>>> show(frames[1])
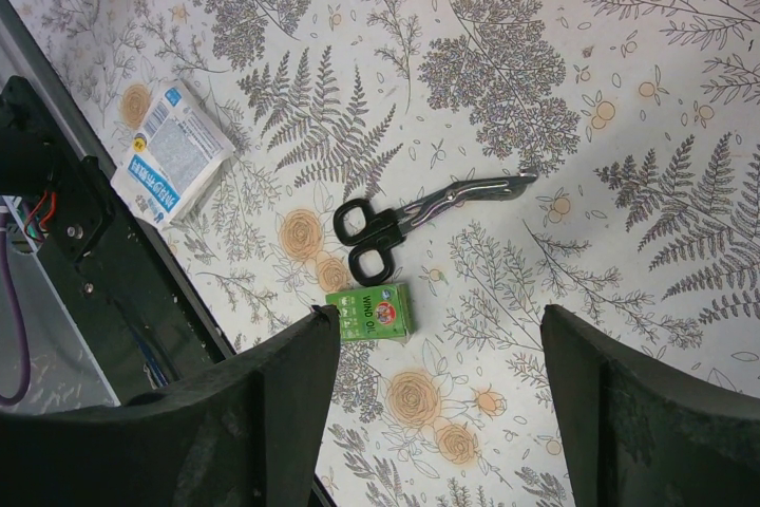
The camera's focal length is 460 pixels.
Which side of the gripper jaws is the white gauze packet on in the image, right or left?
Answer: left
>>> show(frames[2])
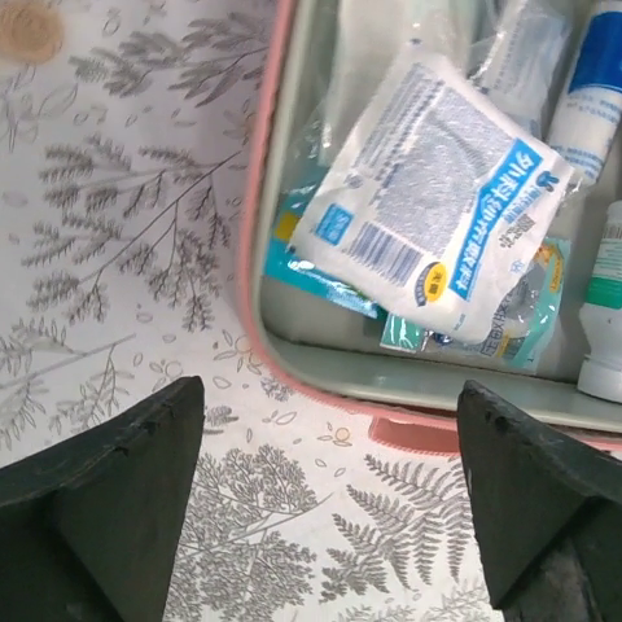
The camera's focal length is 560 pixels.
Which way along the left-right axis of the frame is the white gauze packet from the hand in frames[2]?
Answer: right
